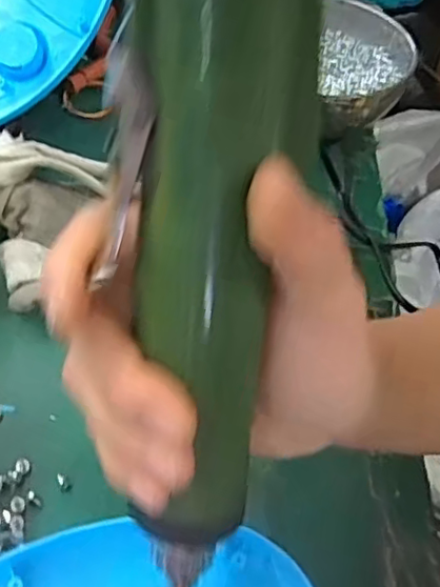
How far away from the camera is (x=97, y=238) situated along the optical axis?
19.3cm

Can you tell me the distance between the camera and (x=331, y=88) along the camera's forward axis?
1.651 ft

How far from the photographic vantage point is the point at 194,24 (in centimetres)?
16.0

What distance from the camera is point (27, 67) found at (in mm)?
444

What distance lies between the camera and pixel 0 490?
32.2 cm

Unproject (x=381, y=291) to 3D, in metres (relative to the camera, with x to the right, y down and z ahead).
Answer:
(0.103, -0.003, 0.445)

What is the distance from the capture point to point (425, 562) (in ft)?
1.13

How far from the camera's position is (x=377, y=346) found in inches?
9.66

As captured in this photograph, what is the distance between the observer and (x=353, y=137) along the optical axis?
533mm

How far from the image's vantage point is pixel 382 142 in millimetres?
781

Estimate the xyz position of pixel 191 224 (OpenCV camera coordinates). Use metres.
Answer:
(-0.009, -0.019, 0.177)

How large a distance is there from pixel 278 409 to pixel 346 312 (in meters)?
0.05

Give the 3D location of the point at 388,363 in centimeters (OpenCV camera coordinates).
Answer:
(6.0, 2.5, 24.7)
